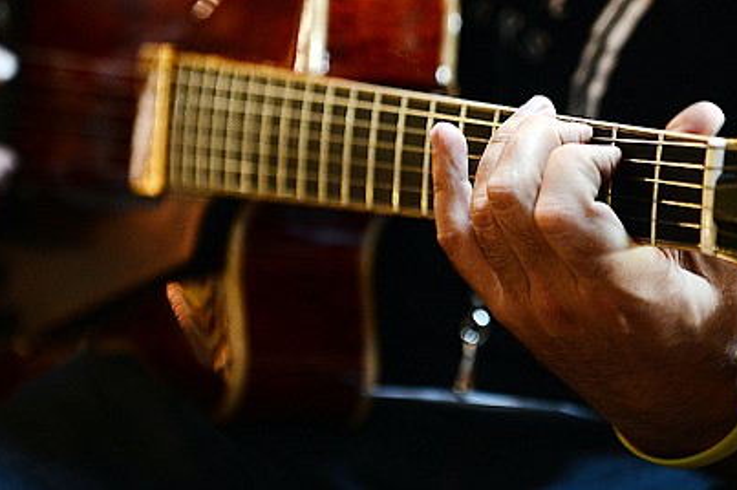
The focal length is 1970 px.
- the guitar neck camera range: 129 centimetres
